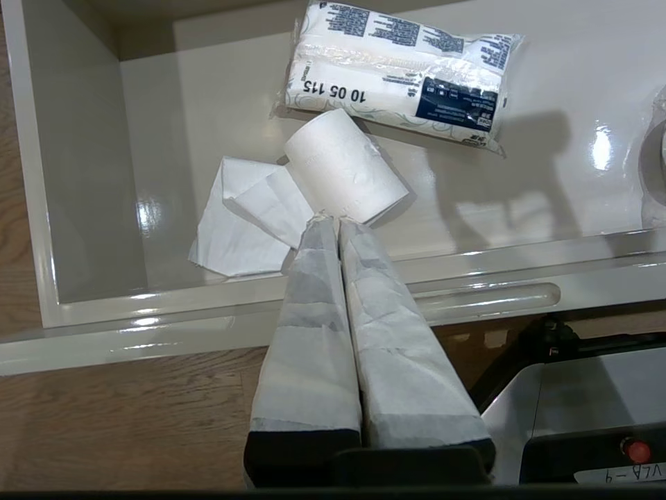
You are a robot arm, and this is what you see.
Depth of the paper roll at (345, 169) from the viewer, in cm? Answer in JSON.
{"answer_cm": 39.5}
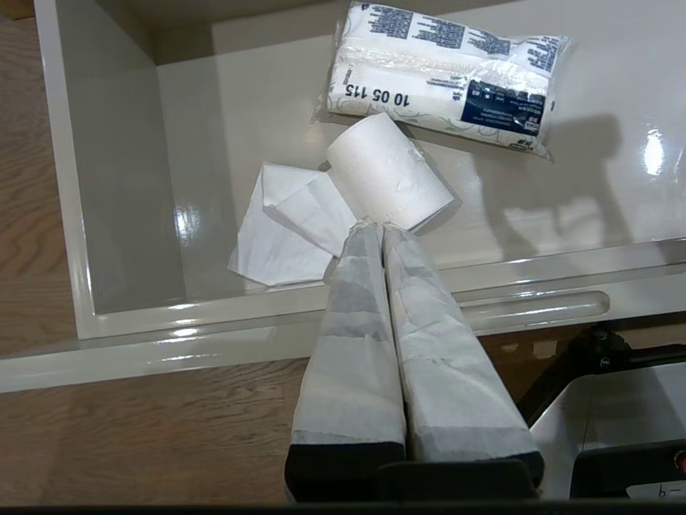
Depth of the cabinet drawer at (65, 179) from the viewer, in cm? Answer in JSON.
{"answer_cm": 30.4}
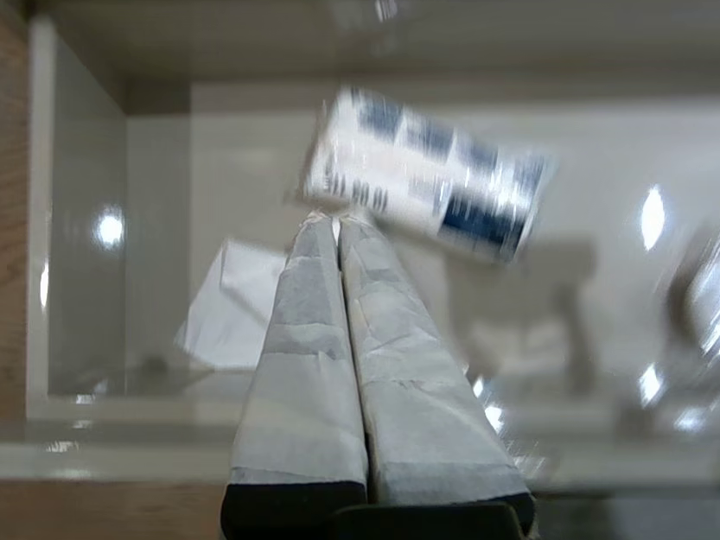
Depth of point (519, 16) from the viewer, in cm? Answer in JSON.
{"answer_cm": 40.8}
